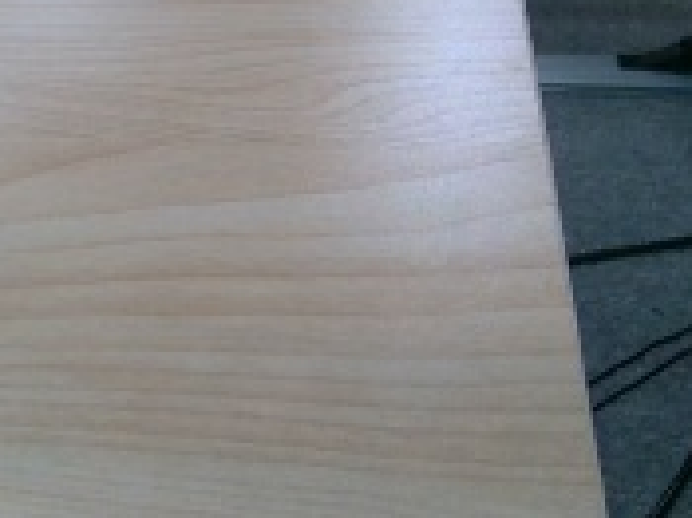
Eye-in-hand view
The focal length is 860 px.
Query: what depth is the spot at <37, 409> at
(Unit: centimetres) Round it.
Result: Around 15 cm
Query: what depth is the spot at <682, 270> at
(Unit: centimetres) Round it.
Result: Around 108 cm
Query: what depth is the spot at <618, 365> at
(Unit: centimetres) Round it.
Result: Around 99 cm
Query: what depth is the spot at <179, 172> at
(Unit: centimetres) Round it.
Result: Around 19 cm
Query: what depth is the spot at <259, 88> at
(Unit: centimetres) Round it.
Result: Around 22 cm
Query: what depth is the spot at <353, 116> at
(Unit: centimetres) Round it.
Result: Around 21 cm
